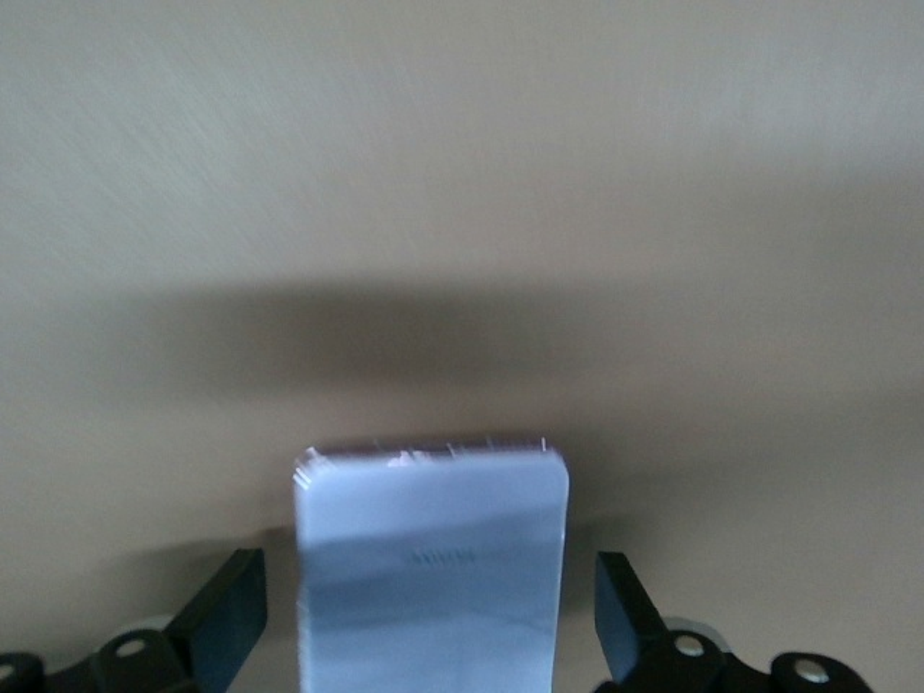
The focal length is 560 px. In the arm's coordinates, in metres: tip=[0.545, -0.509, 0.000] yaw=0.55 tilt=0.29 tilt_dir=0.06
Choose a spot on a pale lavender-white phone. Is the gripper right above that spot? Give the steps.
Pale lavender-white phone: at (429, 563)
Going straight down, the gripper lands at: (431, 564)
Error right in the image ≈ -0.003 m
Error up in the image ≈ 0.007 m
Image right, in the arm's axes = (cos(yaw), sin(yaw)) = (cos(0.55), sin(0.55)) = (0.853, 0.523)
Image up, in the arm's axes = (-sin(yaw), cos(yaw)) = (-0.523, 0.853)
Move = error right * image right + error up * image up = -0.003 * (0.853, 0.523) + 0.007 * (-0.523, 0.853) = (-0.006, 0.004) m
Target = tip + move = (0.545, -0.509) + (-0.006, 0.004) = (0.539, -0.505) m
Length of the move = sqrt((-0.006)^2 + 0.004^2) = 0.007 m
Lined up (within 0.02 m)? 0.007 < 0.02, so yes
